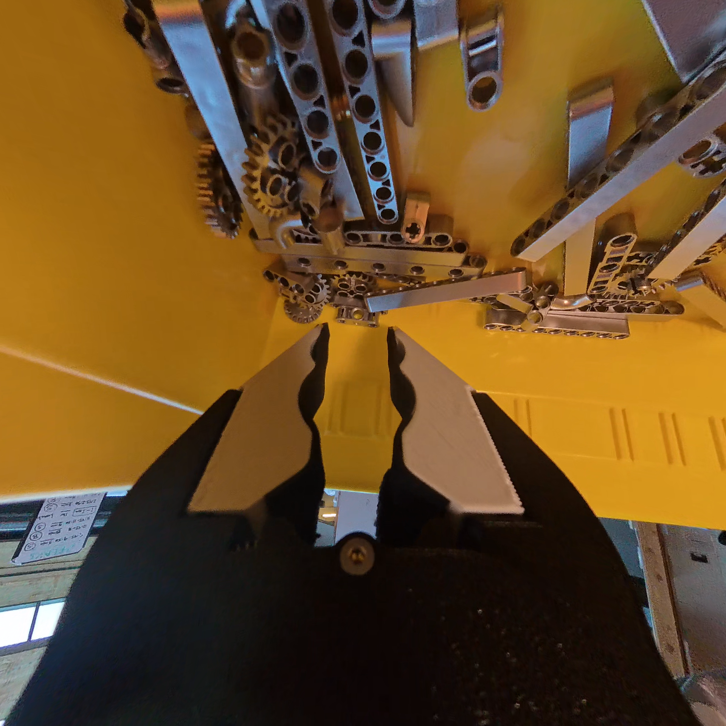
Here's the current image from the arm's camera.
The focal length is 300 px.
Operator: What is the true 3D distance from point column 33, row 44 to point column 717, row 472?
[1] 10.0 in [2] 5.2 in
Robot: 1
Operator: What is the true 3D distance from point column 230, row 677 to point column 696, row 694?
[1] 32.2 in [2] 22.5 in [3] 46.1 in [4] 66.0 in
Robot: 2
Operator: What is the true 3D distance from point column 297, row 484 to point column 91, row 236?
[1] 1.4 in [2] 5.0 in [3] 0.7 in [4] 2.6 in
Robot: 4
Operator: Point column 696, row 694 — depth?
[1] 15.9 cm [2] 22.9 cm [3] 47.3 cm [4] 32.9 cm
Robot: 4
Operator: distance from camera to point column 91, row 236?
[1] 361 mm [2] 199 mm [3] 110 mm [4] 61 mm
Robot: 4
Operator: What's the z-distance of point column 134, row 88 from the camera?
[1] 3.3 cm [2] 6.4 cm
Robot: 2
